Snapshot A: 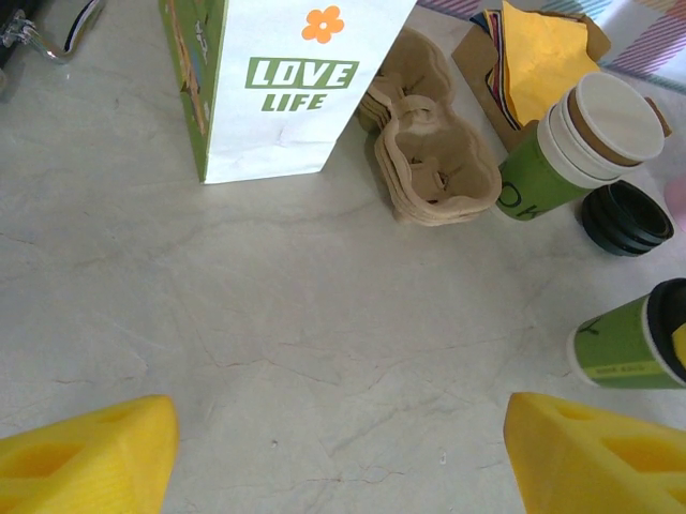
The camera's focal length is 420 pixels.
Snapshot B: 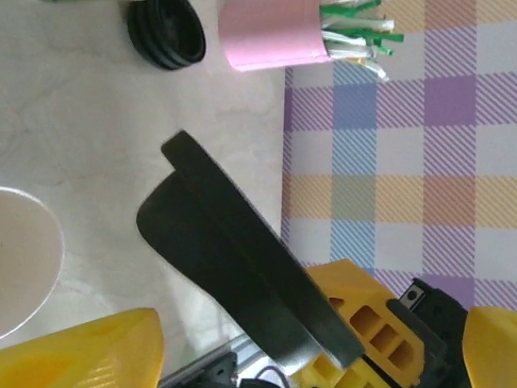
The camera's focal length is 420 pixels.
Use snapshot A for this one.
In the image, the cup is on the right.
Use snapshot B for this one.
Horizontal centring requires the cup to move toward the right.
